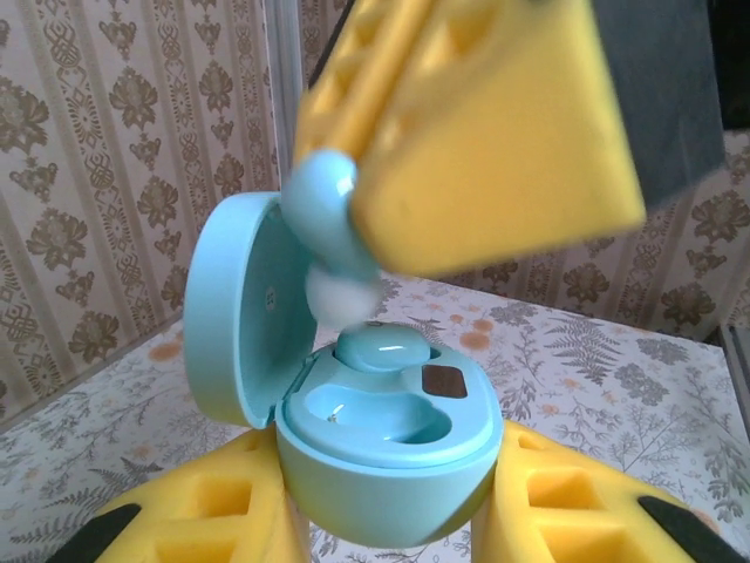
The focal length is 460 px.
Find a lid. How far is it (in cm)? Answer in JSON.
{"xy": [229, 312], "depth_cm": 6.5}
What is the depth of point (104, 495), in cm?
41.1
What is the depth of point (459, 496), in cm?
6.9
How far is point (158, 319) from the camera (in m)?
0.677
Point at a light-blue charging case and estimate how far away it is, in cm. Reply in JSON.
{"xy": [387, 458], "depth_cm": 6.5}
